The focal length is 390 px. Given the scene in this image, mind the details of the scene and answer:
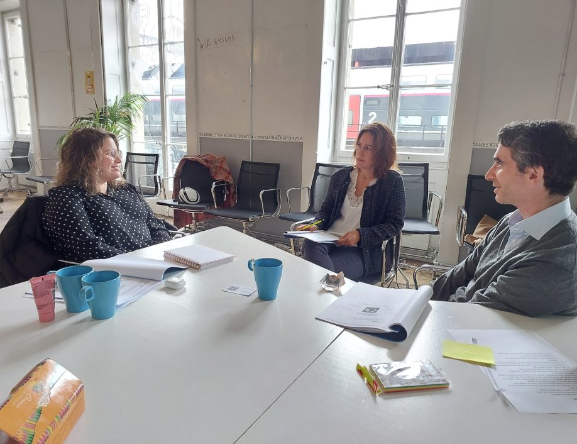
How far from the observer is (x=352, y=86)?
3887 mm

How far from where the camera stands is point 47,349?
83 cm

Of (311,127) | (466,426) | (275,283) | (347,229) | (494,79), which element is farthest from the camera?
(311,127)

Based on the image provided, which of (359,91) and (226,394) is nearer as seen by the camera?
(226,394)

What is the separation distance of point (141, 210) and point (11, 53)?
21.9ft

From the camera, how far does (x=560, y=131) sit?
1.16 metres

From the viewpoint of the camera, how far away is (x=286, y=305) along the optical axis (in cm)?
108

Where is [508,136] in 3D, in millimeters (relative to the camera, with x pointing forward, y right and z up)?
(1279, 720, 280)

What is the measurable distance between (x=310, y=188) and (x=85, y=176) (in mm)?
2024

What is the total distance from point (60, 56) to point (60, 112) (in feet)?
2.53

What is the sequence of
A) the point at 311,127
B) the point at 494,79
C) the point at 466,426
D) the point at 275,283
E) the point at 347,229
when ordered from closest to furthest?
the point at 466,426
the point at 275,283
the point at 347,229
the point at 494,79
the point at 311,127

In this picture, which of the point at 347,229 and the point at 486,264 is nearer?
the point at 486,264

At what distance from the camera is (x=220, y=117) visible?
4.35 m

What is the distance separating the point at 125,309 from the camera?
1026 mm

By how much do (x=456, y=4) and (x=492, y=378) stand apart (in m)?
3.51

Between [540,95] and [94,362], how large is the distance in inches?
129

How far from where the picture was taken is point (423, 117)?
3607 mm

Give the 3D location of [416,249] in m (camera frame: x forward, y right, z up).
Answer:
(3.76, 1.23, -0.27)

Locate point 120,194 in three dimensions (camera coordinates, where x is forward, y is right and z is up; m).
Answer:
(1.98, -0.85, 0.14)

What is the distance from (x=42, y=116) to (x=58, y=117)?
1.34ft

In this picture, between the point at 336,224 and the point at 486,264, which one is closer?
the point at 486,264

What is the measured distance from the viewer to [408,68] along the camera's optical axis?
3594mm

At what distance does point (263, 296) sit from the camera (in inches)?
44.0
